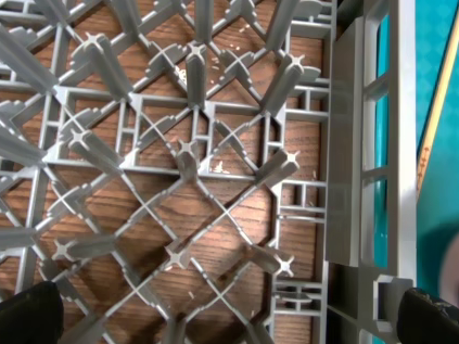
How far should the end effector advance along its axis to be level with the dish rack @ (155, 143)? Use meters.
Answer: 0.170
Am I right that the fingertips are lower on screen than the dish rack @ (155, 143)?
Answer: yes
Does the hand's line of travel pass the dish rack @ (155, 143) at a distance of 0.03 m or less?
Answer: no
